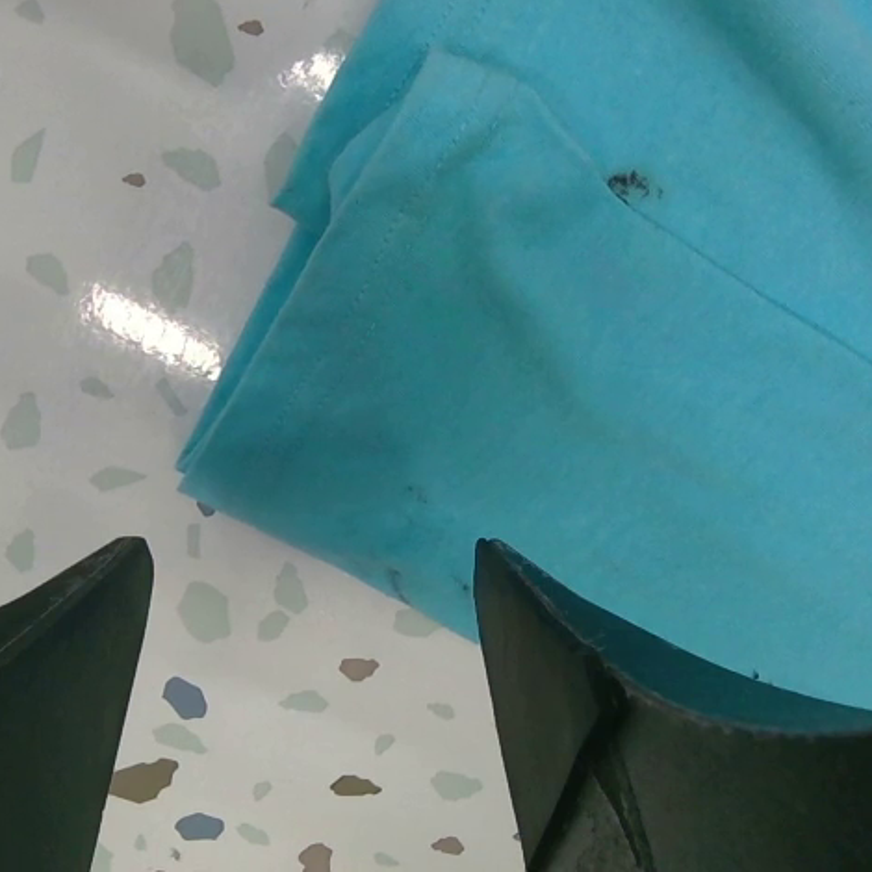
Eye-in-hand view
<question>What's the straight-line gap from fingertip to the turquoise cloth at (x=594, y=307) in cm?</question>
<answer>9 centimeters</answer>
